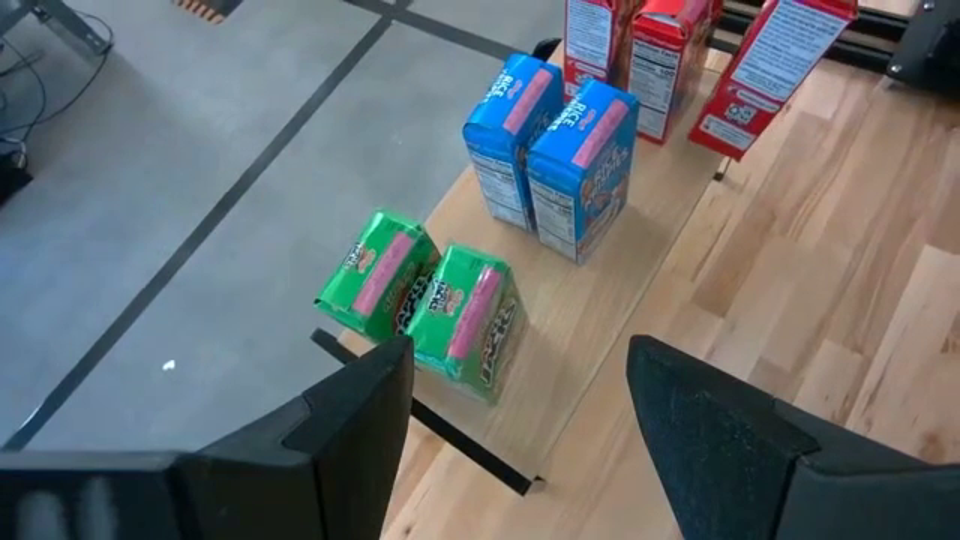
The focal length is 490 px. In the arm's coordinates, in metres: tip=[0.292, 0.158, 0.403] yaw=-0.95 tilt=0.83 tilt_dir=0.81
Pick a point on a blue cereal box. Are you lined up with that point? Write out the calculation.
Blue cereal box: at (581, 155)
Spot straight below the gripper: (581, 477)
Offset right in the picture ≈ 0.023 m
Offset up in the picture ≈ 0.164 m
Picture right, in the arm's axes = (cos(yaw), sin(yaw)) = (cos(-0.95), sin(-0.95)) = (0.582, -0.813)
Picture up, in the arm's axes = (-sin(yaw), cos(yaw)) = (0.813, 0.582)
Move = offset right × picture right + offset up × picture up = 0.023 × (0.582, -0.813) + 0.164 × (0.813, 0.582) = (0.147, 0.077) m
Target = tip + move = (0.292, 0.158) + (0.147, 0.077) = (0.439, 0.235) m
Length of the move = √(0.147² + 0.077²) = 0.166 m
Lined up (within 0.02 m)? 0.166 ≥ 0.02, so no
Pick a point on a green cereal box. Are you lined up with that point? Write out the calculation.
Green cereal box: at (371, 294)
Spot straight below the gripper: (581, 477)
Offset right in the picture ≈ -0.107 m
Offset up in the picture ≈ 0.085 m
Picture right, in the arm's axes = (cos(yaw), sin(yaw)) = (cos(-0.95), sin(-0.95)) = (0.582, -0.813)
Picture up, in the arm's axes = (-sin(yaw), cos(yaw)) = (0.813, 0.582)
Move = offset right × picture right + offset up × picture up = -0.107 × (0.582, -0.813) + 0.085 × (0.813, 0.582) = (0.007, 0.136) m
Target = tip + move = (0.292, 0.158) + (0.007, 0.136) = (0.299, 0.294) m
Length of the move = √(0.007² + 0.136²) = 0.136 m
Lined up (within 0.02 m)? 0.136 ≥ 0.02, so no
